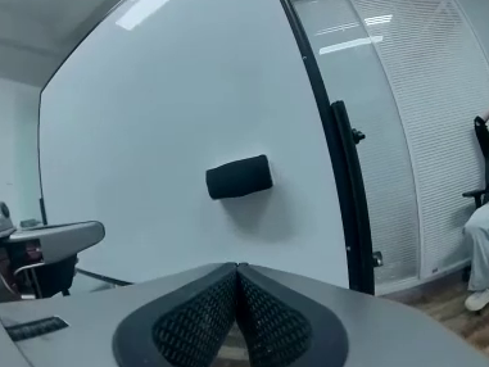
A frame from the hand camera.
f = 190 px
Would the dark block go between two walls 82 millimeters apart?
Answer: yes
how long is the dark block
Answer: 104 millimeters
camera to the dark block distance pls
Answer: 290 millimeters
